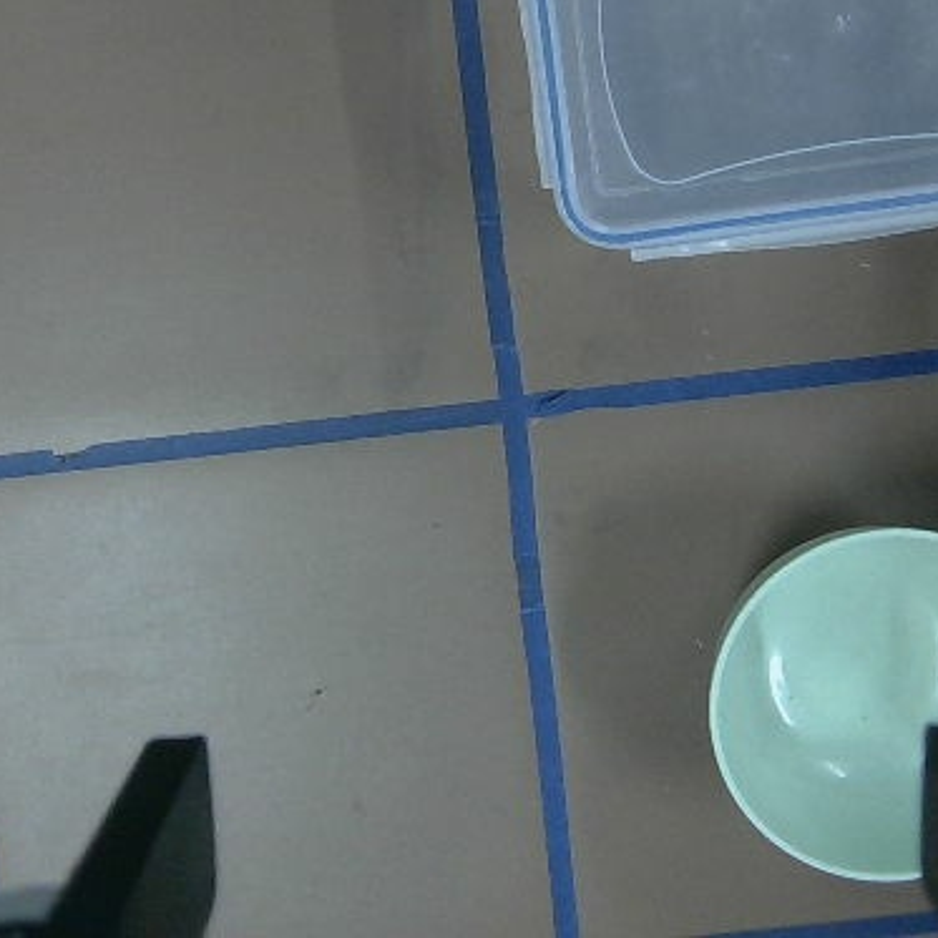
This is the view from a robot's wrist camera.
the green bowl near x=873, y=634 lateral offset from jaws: Right 0.15 metres
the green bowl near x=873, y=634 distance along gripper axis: 0.31 metres
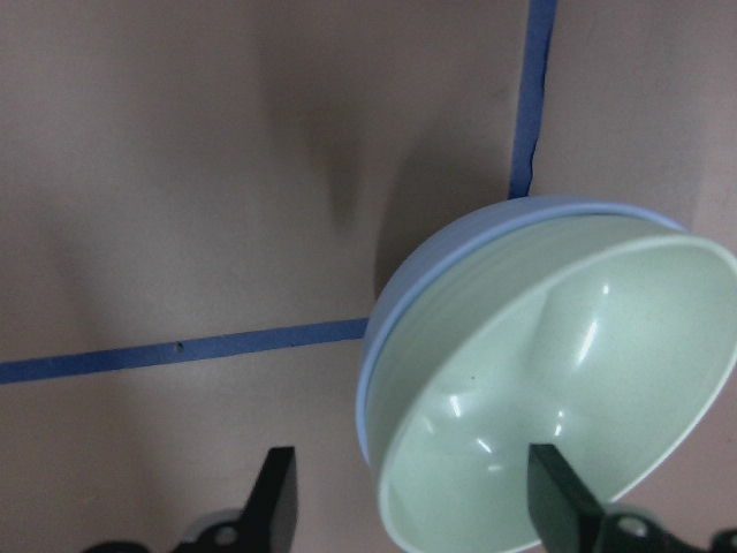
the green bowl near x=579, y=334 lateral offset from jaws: Right 0.07 metres
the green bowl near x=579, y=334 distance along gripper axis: 0.07 metres
